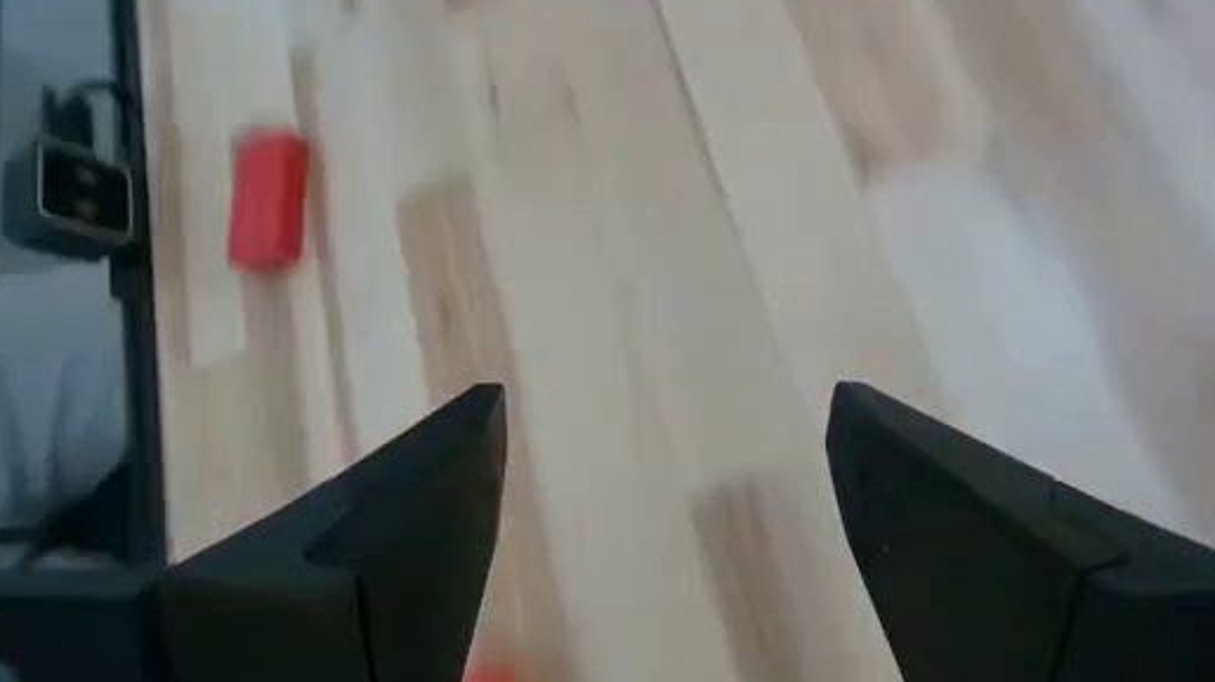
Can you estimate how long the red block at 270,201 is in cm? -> 6.6
